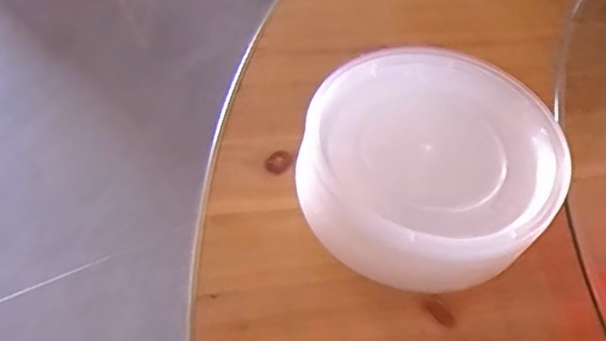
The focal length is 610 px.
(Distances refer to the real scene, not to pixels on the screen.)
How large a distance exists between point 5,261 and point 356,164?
1.061 m

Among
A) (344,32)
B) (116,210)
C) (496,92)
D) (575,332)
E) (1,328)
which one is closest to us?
(575,332)

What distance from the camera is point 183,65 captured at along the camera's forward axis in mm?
1719

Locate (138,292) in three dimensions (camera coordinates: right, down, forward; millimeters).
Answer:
(-332, 245, 1222)

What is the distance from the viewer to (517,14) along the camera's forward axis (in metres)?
0.618

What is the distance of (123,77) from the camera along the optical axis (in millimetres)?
1657

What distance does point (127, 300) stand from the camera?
1213mm

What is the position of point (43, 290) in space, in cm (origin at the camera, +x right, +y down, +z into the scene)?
(-52.1, 24.1, 121.0)

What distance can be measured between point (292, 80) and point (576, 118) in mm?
241

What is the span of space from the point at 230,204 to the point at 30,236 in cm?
98.9

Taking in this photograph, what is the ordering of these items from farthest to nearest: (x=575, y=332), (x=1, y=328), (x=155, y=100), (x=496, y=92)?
(x=155, y=100)
(x=1, y=328)
(x=496, y=92)
(x=575, y=332)

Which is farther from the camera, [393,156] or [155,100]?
[155,100]

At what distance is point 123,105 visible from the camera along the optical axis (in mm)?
1589

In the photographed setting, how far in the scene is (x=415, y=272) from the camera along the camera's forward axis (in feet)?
1.256

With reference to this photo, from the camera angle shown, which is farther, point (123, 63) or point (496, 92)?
point (123, 63)

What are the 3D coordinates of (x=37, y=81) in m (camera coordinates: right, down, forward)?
(-0.703, -0.235, 1.594)

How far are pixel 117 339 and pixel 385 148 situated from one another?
926 mm

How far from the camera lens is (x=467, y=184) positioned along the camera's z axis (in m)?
0.416

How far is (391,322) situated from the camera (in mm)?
400

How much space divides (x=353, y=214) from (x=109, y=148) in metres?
1.221

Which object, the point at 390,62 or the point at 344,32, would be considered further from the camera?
the point at 344,32

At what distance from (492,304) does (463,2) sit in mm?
338

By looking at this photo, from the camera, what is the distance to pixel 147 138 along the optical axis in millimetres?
1509
